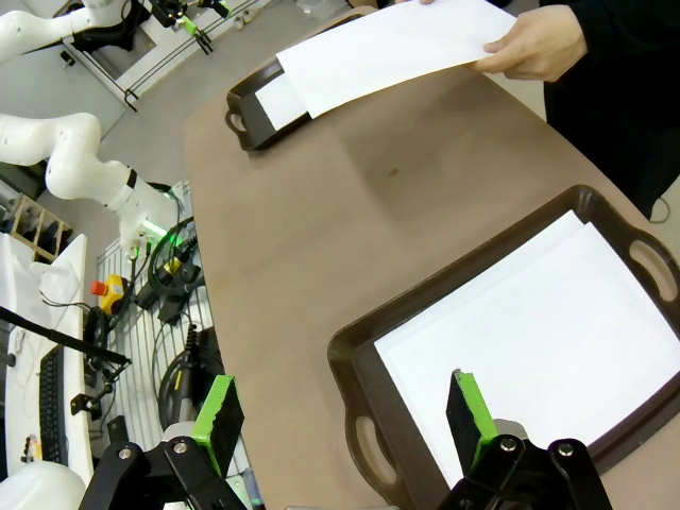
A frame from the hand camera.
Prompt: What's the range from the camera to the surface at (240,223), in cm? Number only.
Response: 64.9

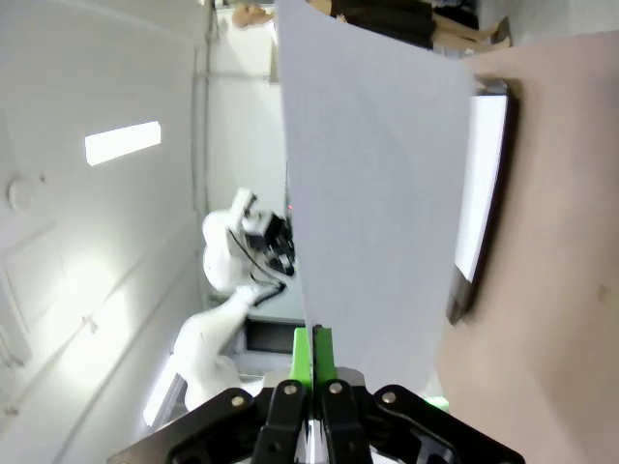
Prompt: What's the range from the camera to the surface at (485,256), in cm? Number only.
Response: 48.1

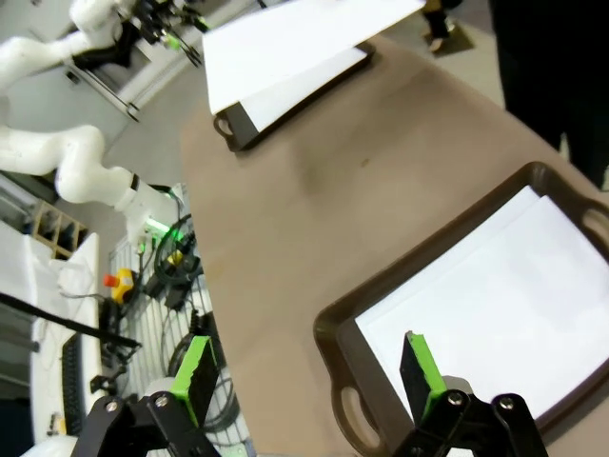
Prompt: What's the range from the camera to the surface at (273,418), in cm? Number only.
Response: 42.8

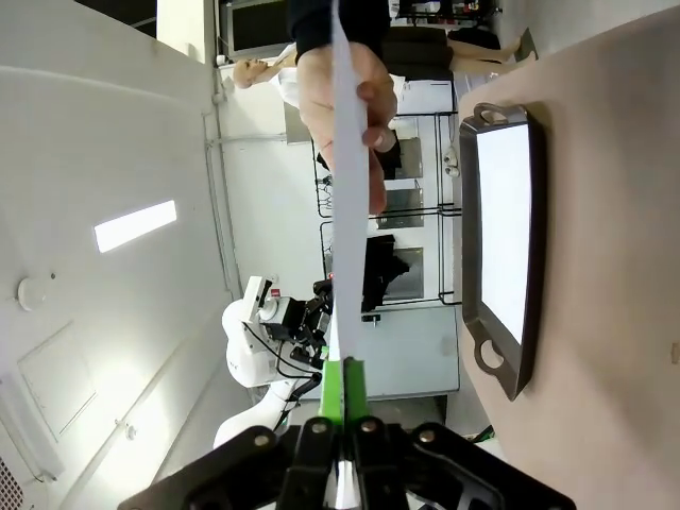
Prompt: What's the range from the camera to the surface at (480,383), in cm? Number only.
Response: 71.9

